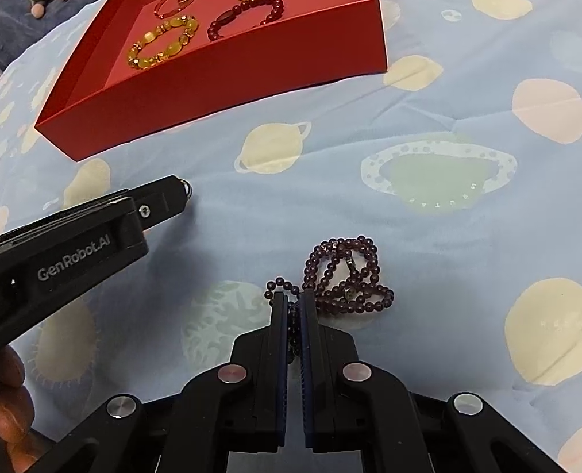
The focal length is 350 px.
Operator: Compute the norm of the vector from the surface at (476,31) to the surface at (153,218).
Robot: About 8.4 inches
Operator: Distance of the surface at (130,149) from camera < 20 inches? (Y/N)
Robot: Y
Operator: Check: the surface at (442,47) nearer than 4 inches to camera? (Y/N)
Robot: N
Operator: Between the surface at (153,218) and the surface at (388,419), which is nearer the lens?
Robot: The surface at (388,419)
Operator: Tell me how far it is between the surface at (130,149) and the surface at (102,2).
Robot: About 16.3 inches
Operator: Does the surface at (102,2) fall at a range of less than 7.8 inches from the camera? (Y/N)
Robot: N
